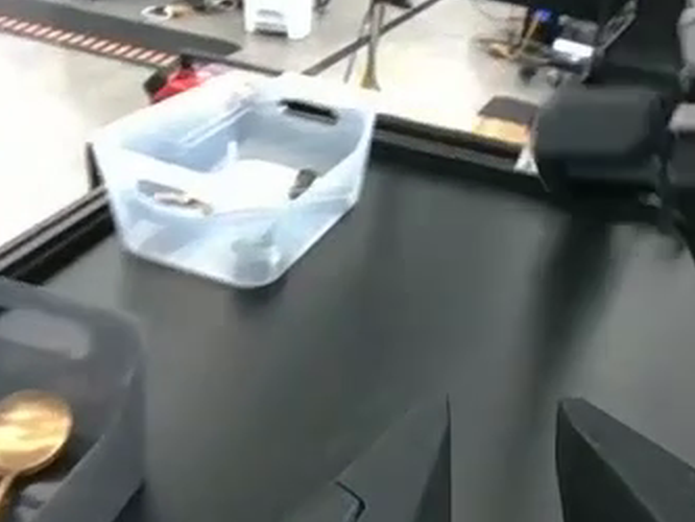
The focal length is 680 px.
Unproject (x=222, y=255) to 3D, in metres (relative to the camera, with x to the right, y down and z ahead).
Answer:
(-0.082, -0.003, 0.472)

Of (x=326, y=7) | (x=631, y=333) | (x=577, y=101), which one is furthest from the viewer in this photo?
(x=326, y=7)

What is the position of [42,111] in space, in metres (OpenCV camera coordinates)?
(-1.129, -0.555, 2.762)

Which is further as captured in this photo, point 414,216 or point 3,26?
point 3,26

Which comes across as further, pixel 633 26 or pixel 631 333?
pixel 633 26

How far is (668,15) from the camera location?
0.541 metres

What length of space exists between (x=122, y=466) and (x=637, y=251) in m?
0.434

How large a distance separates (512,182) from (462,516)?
1.289ft

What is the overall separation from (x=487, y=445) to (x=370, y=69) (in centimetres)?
94.0

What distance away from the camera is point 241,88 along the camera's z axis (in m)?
0.615

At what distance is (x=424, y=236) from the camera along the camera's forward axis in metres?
0.551

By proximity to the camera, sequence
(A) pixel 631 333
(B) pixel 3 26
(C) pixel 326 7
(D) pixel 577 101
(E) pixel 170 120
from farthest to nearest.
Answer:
(C) pixel 326 7 > (B) pixel 3 26 > (E) pixel 170 120 > (A) pixel 631 333 > (D) pixel 577 101

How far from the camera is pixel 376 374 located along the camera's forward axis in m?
0.412

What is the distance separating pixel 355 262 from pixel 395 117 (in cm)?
24.9

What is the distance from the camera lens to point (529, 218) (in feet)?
1.935

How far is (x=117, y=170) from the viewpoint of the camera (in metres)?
0.469

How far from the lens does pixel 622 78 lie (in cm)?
56.1

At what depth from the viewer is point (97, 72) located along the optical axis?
3147 millimetres

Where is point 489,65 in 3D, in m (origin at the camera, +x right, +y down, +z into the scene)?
(0.777, -1.056, 3.666)

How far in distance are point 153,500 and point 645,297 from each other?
372 millimetres

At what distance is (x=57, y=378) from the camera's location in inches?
13.39

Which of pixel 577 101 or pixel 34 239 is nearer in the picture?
pixel 577 101

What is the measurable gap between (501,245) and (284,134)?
215 millimetres
